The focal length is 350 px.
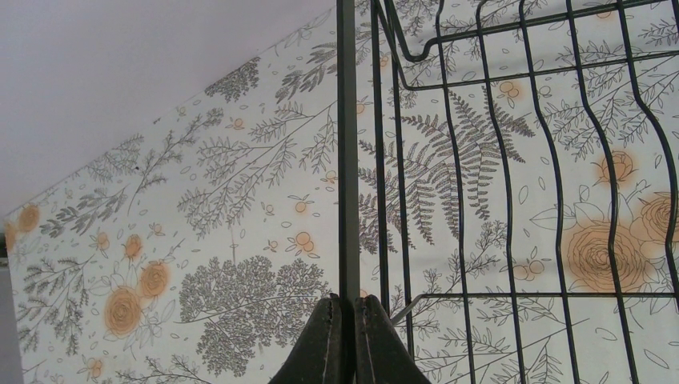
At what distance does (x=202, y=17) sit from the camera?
254 millimetres

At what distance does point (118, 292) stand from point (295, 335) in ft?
0.561

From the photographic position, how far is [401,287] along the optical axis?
0.773ft

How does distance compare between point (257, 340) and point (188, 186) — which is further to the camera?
point (188, 186)

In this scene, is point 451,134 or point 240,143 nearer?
point 451,134

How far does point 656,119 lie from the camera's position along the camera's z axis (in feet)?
0.691

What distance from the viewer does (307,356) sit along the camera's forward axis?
62mm

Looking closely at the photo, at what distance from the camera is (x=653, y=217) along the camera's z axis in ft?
0.664

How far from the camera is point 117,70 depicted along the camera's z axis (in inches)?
10.39

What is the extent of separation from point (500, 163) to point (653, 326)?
0.124 meters

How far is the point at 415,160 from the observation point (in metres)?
0.249

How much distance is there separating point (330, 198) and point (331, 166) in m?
0.025

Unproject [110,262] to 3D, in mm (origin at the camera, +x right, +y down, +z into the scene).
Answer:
(-208, 65, 311)

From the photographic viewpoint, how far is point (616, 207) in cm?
20.8

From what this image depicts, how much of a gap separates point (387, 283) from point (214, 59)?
0.230 m

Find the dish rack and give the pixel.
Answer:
[346, 159]

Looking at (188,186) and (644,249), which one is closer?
(644,249)

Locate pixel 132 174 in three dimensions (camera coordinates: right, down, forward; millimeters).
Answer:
(-195, -16, 322)
